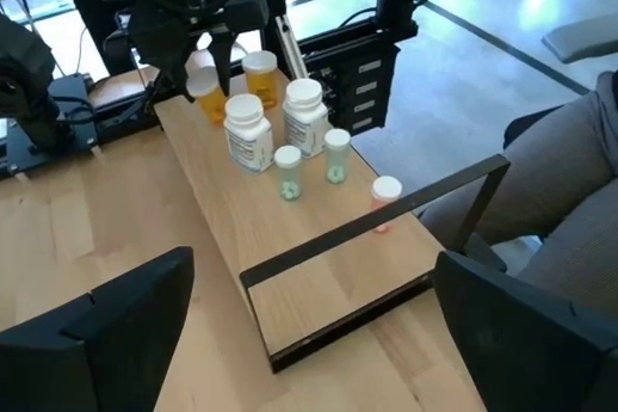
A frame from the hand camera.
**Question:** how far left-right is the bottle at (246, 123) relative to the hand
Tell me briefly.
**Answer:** About 0.047m to the left, I think.

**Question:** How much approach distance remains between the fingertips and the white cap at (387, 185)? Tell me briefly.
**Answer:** 0.241m forward.

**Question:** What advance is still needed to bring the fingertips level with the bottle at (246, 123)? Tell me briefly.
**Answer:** Approx. 0.314m.

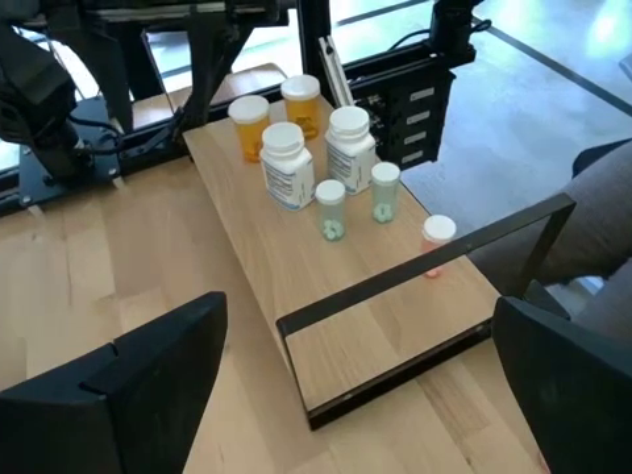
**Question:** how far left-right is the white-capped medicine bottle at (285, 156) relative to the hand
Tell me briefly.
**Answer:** About 0.047m to the left, I think.

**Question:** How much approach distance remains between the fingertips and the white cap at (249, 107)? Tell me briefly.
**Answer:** 0.394m forward.

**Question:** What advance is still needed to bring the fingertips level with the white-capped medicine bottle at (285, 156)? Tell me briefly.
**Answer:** Approx. 0.312m.

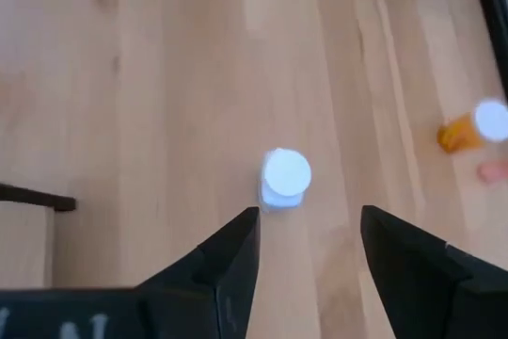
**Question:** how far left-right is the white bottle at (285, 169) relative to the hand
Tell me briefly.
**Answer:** About 0.010m to the left, I think.

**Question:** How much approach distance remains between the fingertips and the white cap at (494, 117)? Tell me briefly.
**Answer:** 0.215m forward.

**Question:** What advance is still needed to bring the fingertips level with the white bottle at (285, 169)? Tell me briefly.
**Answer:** Approx. 0.139m.

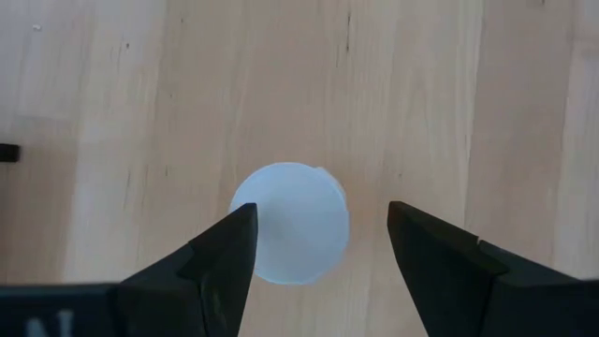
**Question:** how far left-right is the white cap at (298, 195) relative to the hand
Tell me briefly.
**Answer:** About 0.011m to the left, I think.

